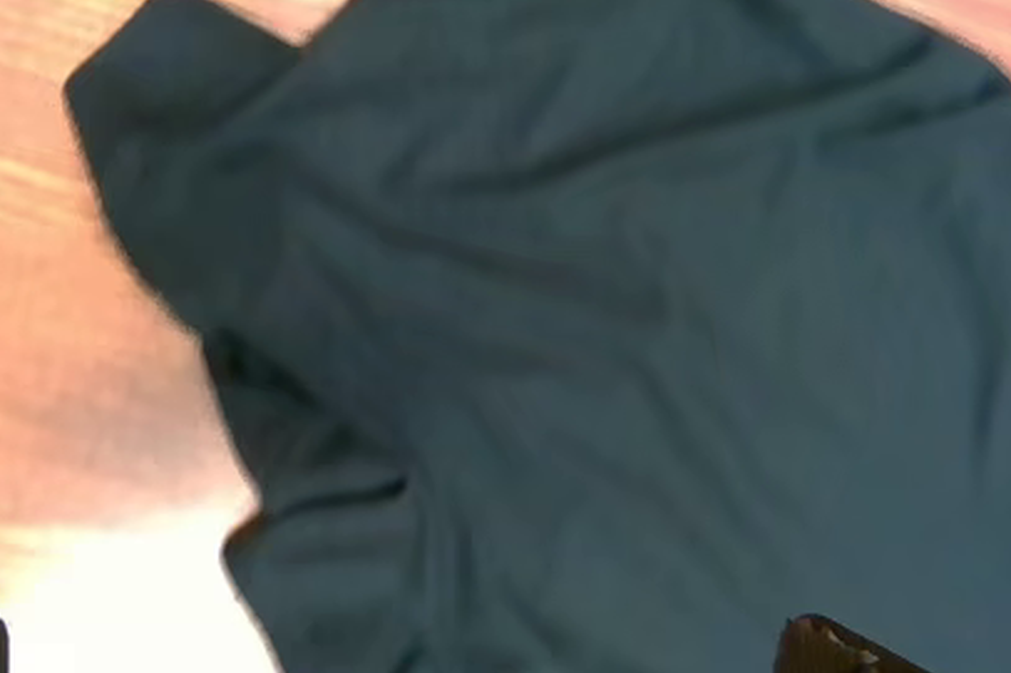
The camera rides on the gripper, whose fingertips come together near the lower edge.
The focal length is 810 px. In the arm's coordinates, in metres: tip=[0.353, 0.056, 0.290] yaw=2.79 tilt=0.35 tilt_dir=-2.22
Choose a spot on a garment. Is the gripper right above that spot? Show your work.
Garment: pixel (676, 294)
Where the gripper would land: (327, 351)
Gap right in the picture ≈ 0.173 m
Gap up in the picture ≈ 0.028 m
Picture right, in the arm's axes = (cos(yaw), sin(yaw)) = (cos(2.79), sin(2.79)) = (-0.939, 0.344)
Picture up, in the arm's axes = (-sin(yaw), cos(yaw)) = (-0.344, -0.939)
Move = gap right × picture right + gap up × picture up = 0.173 × (-0.939, 0.344) + 0.028 × (-0.344, -0.939) = (-0.172, 0.033) m
Target = tip + move = (0.353, 0.056) + (-0.172, 0.033) = (0.181, 0.089) m
Distance to move = √((-0.172)² + 0.033²) = 0.175 m
Lined up (within 0.02 m)? 0.175 ≥ 0.02, so no
